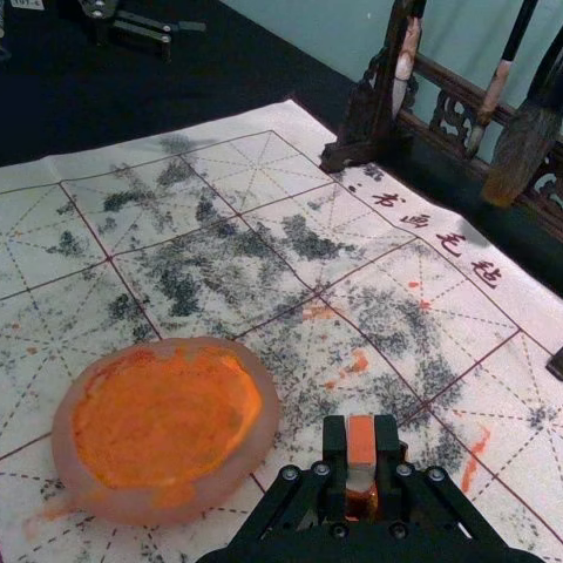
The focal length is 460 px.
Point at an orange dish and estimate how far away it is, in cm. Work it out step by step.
Position in the image: (161, 427)
Edge pixels: (53, 436), (276, 426)
Apparent size = sqrt((276 - 53)**2 + (436 - 426)**2) = 223 px
True size ~ 9.7 cm
Distance = focal length * true size / apparent size = 460 * 9.7 / 223 = 20.0 cm
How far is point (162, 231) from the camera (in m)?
0.331
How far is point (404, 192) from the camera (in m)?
0.406
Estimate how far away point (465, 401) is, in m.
0.265
